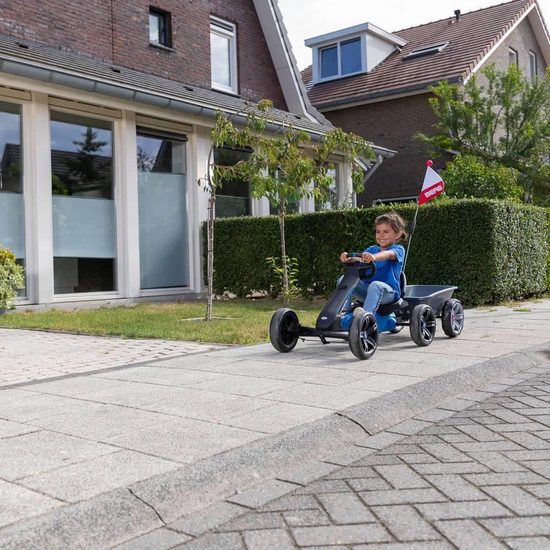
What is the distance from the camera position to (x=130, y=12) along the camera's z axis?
1480cm

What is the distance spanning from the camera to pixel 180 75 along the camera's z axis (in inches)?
626

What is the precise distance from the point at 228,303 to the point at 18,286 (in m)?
4.00

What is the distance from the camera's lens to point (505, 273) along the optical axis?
450 inches

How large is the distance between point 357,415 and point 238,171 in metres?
6.22

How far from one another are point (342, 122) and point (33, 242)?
15546 millimetres

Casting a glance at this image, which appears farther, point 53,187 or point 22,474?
point 53,187

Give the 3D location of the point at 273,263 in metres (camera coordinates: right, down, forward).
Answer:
(-0.03, -0.21, 12.14)

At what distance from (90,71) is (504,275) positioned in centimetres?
811

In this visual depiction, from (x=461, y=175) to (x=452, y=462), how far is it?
11.9m

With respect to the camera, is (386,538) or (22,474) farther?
(22,474)

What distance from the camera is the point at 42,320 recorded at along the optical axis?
969 centimetres

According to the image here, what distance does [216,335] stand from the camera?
7.81m

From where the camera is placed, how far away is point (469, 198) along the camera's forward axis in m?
12.5

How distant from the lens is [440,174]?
57.0ft

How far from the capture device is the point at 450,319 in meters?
7.29

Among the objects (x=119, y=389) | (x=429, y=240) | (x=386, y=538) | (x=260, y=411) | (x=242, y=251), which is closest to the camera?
(x=386, y=538)

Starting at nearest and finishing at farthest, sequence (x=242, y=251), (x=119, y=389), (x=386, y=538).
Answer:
(x=386, y=538), (x=119, y=389), (x=242, y=251)

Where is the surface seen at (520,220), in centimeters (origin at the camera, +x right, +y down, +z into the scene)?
(441, -97, 1196)

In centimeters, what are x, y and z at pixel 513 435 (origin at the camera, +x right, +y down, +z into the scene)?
(136, 91, 379)

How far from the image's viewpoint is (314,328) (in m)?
6.62

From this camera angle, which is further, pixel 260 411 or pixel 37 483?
pixel 260 411

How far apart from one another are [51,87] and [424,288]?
24.2 ft
